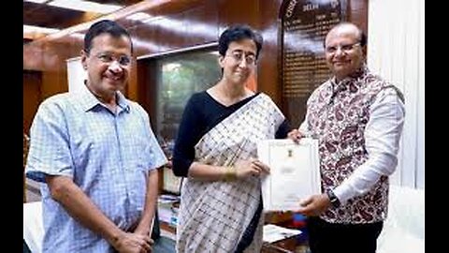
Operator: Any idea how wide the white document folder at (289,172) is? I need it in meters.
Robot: I'd estimate 0.242 m.
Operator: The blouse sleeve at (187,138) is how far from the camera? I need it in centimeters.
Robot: Estimated at 267.0 cm.
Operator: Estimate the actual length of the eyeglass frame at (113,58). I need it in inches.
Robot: I'd guess 5.0 in.
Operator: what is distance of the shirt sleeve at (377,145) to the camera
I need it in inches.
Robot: The camera is 94.2 in from the shirt sleeve at (377,145).
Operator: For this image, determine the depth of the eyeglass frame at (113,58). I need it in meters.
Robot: Estimated at 2.410 m.
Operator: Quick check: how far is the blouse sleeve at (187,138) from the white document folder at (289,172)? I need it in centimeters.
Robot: It's about 43.0 cm.
